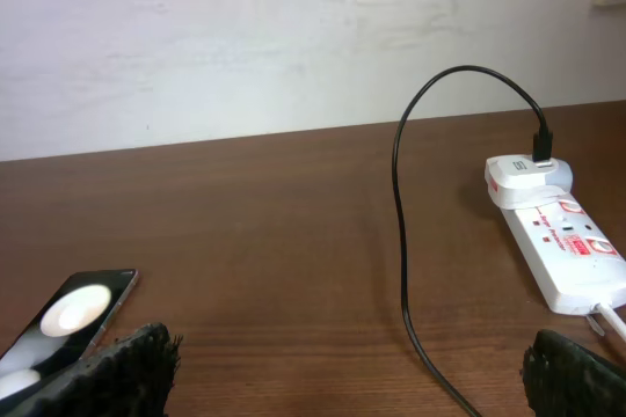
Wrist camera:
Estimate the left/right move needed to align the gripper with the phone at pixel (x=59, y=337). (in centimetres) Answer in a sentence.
The lateral shift required before the jaws line up with the phone at pixel (x=59, y=337) is 24.3 centimetres left.
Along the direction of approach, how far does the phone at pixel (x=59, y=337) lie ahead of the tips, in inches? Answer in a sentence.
The approach depth from the fingertips to the phone at pixel (x=59, y=337) is about 6.3 inches.
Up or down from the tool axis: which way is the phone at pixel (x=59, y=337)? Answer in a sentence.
In the gripper's own frame, the vertical direction toward the phone at pixel (x=59, y=337) is down.
